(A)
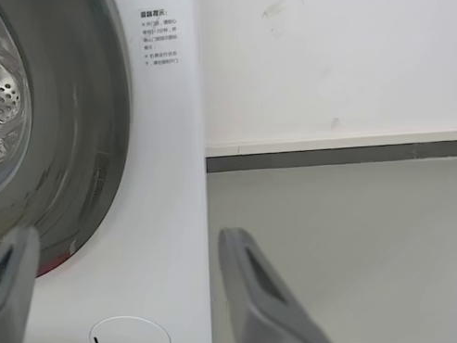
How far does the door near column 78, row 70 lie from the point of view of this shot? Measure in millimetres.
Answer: 369 mm
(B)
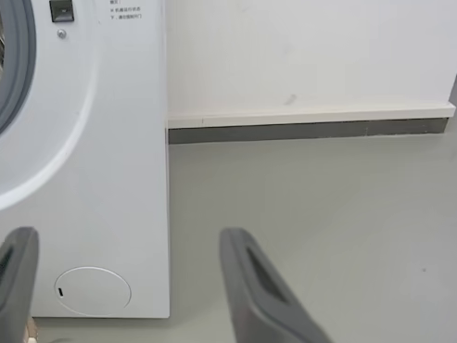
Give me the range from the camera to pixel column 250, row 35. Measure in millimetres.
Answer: 1069 mm
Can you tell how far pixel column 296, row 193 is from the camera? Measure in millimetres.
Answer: 1026 mm
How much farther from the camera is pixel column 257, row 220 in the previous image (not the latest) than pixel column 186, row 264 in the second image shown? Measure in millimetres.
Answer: 162 mm
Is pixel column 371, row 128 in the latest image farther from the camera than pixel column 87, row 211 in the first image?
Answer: yes
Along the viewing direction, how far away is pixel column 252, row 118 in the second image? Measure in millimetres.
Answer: 1163 mm
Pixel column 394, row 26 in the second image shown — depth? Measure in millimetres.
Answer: 1108 mm
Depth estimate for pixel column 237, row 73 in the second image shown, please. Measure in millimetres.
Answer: 1110 mm
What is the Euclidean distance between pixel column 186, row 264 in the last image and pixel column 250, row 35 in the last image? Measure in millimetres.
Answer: 534 mm
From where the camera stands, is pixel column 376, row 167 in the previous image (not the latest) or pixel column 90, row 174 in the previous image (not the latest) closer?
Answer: pixel column 90, row 174 in the previous image (not the latest)
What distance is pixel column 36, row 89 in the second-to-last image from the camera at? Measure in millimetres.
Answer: 393 mm
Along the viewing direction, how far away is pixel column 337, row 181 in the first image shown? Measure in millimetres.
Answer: 1116 mm
